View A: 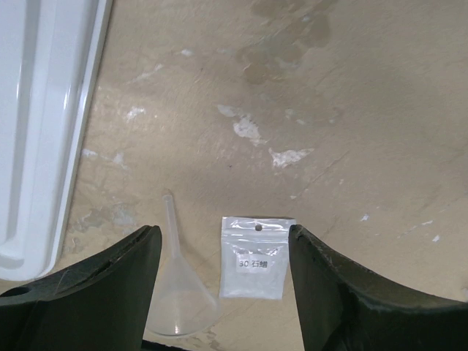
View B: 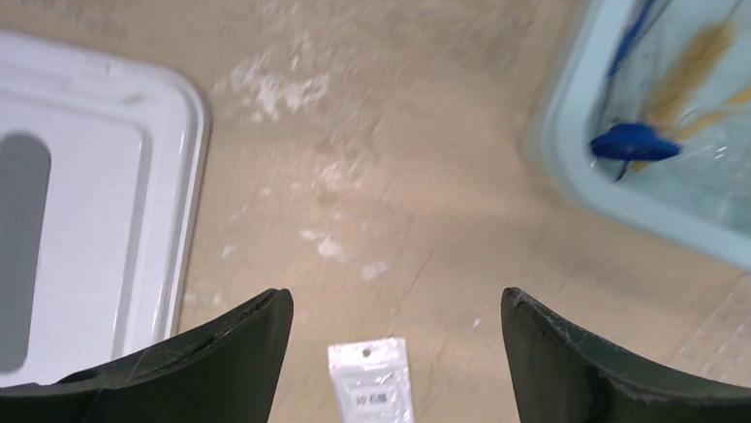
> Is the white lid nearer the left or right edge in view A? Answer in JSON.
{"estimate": "left"}
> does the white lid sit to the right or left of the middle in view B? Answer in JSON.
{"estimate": "left"}
